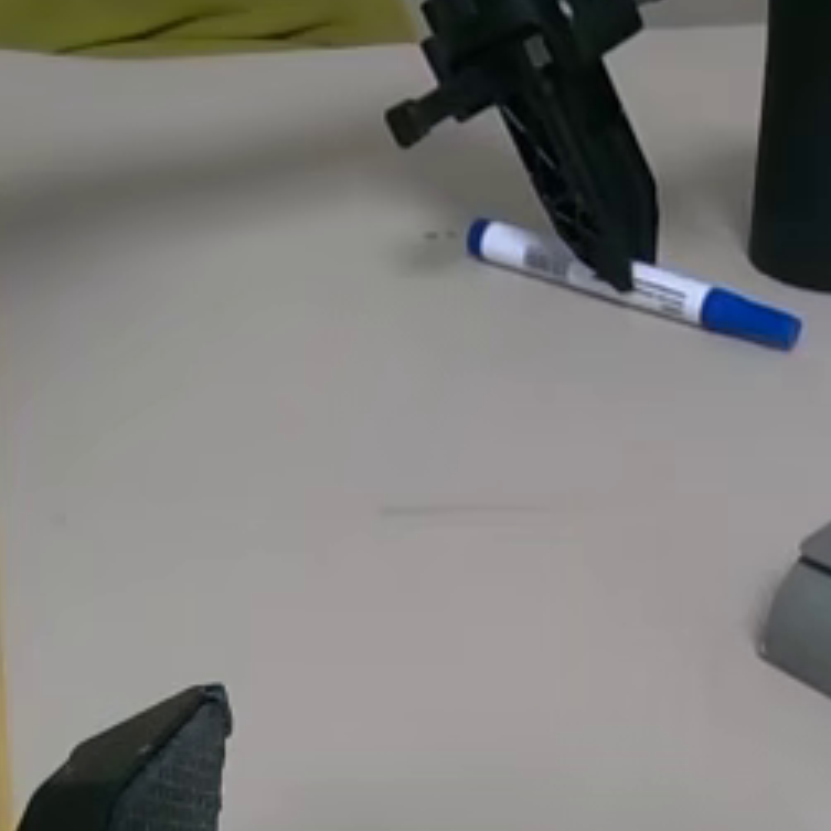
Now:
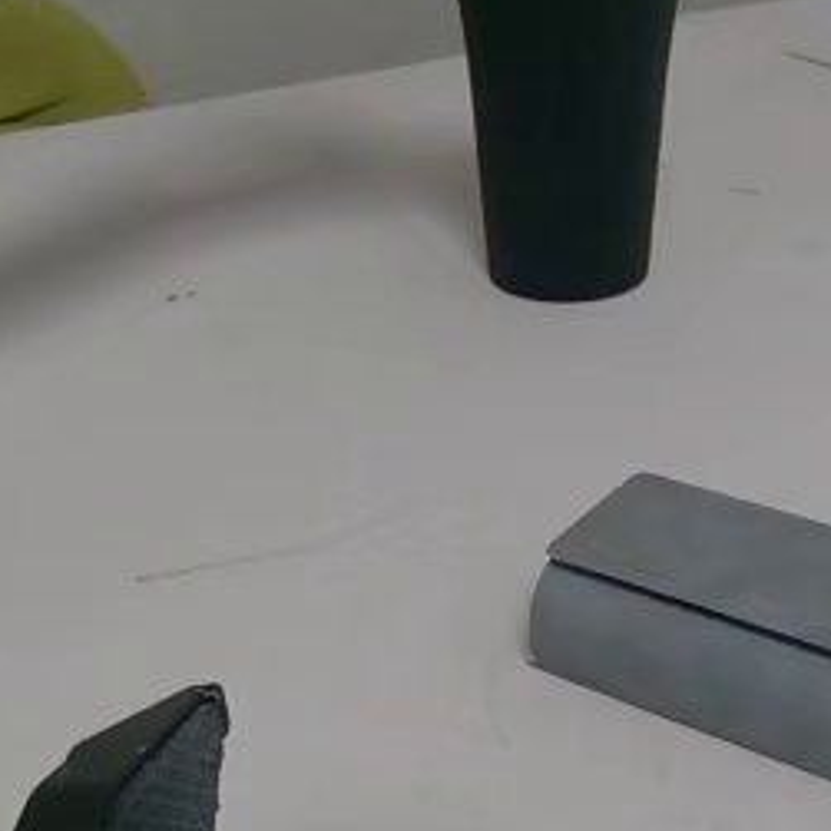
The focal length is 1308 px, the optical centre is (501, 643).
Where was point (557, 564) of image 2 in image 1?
[808, 562]
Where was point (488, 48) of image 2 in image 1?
[792, 28]
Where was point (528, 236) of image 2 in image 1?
[797, 223]
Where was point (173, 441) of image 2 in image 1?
[423, 380]
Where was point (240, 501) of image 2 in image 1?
[483, 449]
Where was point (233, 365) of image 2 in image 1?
[486, 312]
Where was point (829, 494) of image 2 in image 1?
out of view
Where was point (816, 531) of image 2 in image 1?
out of view
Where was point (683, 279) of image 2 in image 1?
out of view
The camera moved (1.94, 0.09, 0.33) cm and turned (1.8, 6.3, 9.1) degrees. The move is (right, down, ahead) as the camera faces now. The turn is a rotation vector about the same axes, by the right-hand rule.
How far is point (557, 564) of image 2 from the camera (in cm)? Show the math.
In image 1: (808, 562)
Lens distortion: small
Corrected for the turn = (808, 562) rotated by (-1.8, -6.3, -9.1) degrees = (647, 569)
Shift in x = 647 - 557 = 90 px
Pixels from centre = 647 - 501 = 146 px
Depth = (focal length × move right - pixels from centre × move ahead) / shift = (1308 × 1.94 - 146 × 0.33) / 90 = (2537.52 - 48.18) / 90 = 2489.34 / 90 = 27.7 cm
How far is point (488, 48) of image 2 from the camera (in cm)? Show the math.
In image 1: (792, 28)
Lens distortion: small
Corrected for the turn = (792, 28) rotated by (-1.8, -6.3, -9.1) degrees = (547, 60)
Shift in x = 547 - 488 = 59 px
Pixels from centre = 547 - 501 = 46 px
Depth = (focal length × move right - pixels from centre × move ahead) / shift = (1308 × 1.94 - 46 × 0.33) / 59 = (2537.52 - 15.18) / 59 = 2522.34 / 59 = 42.8 cm
